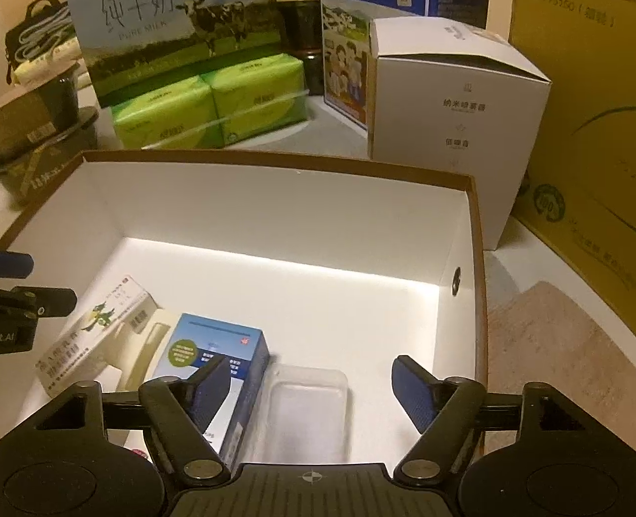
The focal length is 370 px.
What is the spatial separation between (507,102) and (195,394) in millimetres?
266

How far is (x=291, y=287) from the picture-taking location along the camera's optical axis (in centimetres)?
32.2

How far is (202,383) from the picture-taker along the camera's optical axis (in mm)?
100

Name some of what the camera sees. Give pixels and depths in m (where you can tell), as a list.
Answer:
- clear tray (307, 406)
- blue paperboard carton (218, 336): 0.246 m

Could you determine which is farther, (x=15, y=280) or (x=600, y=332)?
(x=600, y=332)

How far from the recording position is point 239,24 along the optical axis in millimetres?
430

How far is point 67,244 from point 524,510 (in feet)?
1.229

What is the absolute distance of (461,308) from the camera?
208 millimetres

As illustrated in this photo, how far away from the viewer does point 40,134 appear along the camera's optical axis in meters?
0.403

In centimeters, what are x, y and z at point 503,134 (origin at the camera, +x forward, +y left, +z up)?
(24.9, -14.2, 9.6)

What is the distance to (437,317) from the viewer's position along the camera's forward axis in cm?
29.3

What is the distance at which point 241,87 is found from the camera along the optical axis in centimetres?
44.2

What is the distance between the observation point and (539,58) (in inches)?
10.10

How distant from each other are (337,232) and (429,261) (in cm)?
7.8

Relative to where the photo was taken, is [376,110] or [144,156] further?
[144,156]

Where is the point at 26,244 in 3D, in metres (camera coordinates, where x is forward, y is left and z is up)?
(0.244, 0.248, 0.015)

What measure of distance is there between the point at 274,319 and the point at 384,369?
0.098 metres
